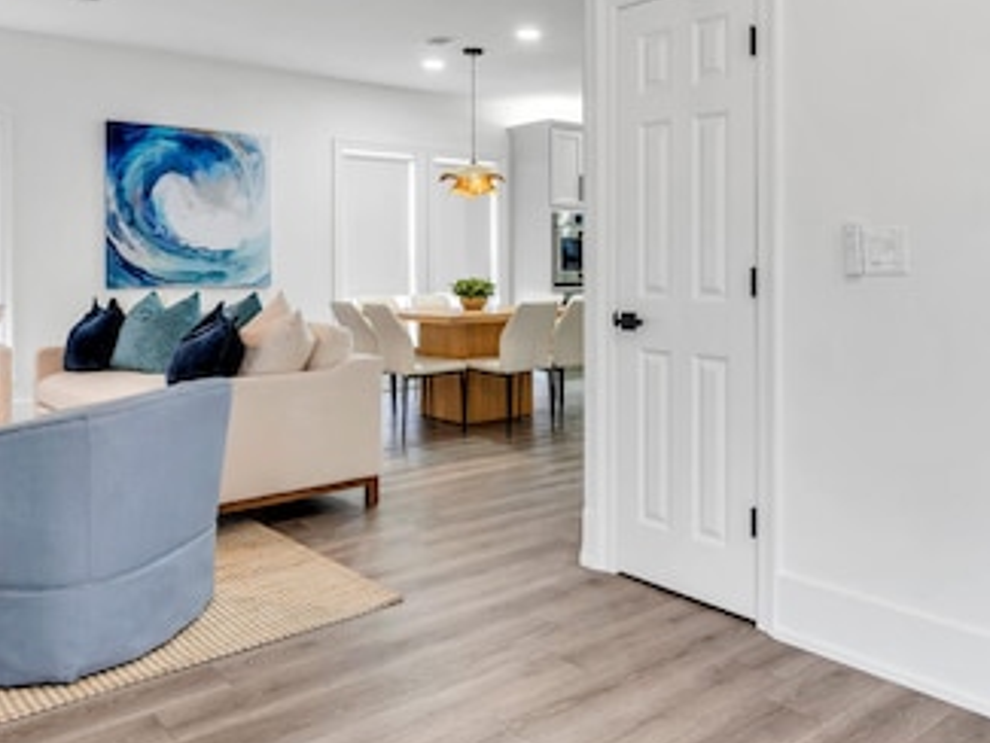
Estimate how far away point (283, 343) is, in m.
4.07
